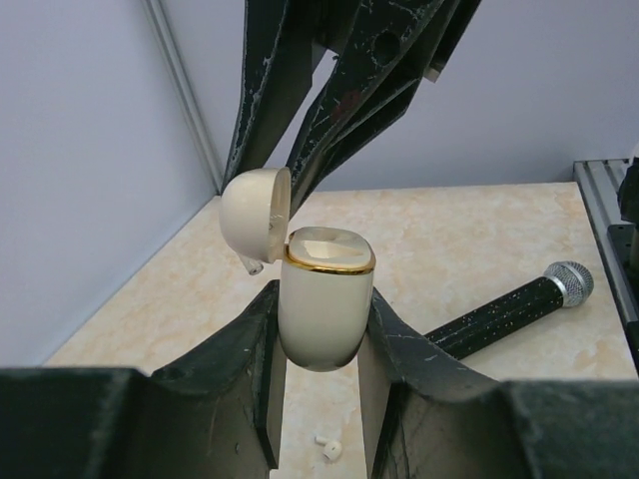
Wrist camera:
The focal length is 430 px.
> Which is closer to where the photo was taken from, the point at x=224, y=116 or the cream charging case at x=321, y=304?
The cream charging case at x=321, y=304
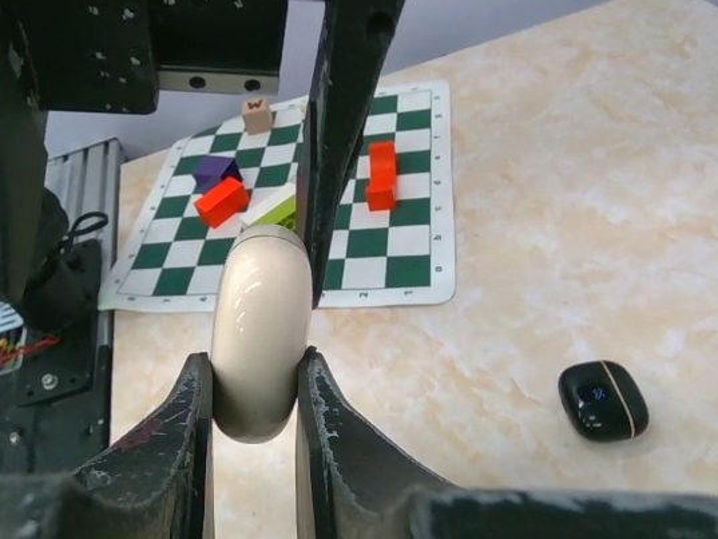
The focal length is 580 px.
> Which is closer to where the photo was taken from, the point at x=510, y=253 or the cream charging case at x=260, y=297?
The cream charging case at x=260, y=297
